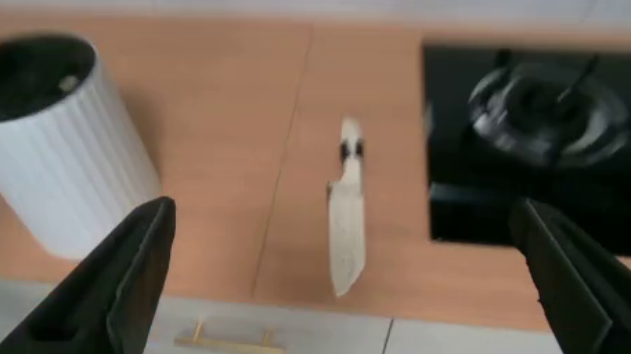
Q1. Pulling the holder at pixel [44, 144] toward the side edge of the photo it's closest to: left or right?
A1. left

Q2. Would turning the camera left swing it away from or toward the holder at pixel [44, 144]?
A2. toward

